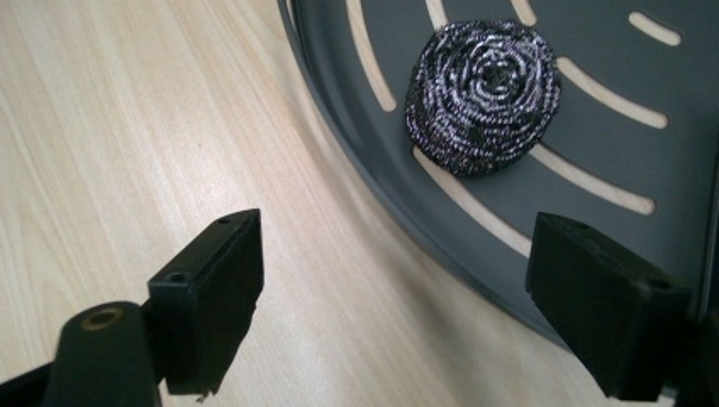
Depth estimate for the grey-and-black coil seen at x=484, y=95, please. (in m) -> Roughly 0.137 m.
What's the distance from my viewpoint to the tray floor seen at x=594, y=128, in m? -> Looks like 0.169 m.
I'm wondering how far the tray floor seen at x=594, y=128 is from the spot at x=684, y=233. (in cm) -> I'd say 5.9 cm.
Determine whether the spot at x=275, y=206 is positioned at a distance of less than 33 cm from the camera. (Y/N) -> Y
